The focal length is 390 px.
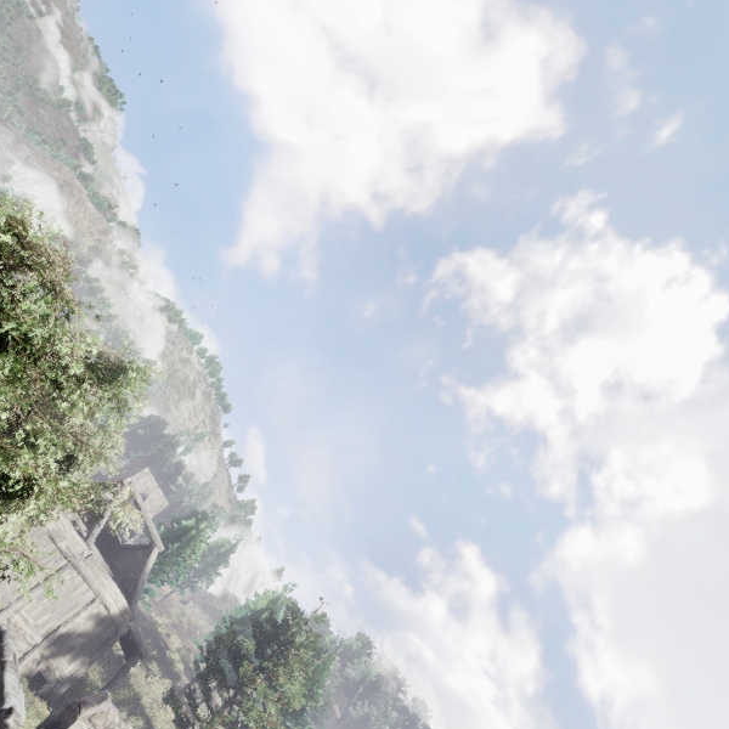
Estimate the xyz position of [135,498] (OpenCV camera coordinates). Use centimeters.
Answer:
(-1423, 830, 2424)

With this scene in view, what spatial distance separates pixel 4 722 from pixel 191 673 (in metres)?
48.7

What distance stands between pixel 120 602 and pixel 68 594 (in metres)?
2.52

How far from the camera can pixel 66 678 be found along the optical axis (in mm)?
18345

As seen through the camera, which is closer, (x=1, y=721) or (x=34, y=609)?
(x=1, y=721)

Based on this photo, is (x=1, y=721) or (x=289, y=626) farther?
(x=289, y=626)

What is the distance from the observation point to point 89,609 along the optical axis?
1879 centimetres

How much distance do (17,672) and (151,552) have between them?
68.5 ft

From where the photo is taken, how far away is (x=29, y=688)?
17336 millimetres

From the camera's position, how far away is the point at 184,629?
51305 mm

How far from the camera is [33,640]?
57.3 ft

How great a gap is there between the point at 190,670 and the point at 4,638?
4789cm

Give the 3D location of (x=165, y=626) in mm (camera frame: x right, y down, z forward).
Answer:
(-23150, 30362, 45723)

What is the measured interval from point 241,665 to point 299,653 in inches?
123

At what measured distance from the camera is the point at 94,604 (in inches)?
745

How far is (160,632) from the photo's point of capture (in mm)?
41273

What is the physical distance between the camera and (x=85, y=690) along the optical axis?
2082 cm

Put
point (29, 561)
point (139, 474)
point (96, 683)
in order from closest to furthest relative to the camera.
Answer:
point (29, 561)
point (96, 683)
point (139, 474)

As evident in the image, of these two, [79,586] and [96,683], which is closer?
[79,586]

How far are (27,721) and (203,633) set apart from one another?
170 feet

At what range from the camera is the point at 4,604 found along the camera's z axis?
16582mm

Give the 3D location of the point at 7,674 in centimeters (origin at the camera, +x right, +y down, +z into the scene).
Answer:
(-546, 474, 603)

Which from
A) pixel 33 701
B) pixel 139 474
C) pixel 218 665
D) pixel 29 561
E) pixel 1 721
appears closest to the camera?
pixel 29 561
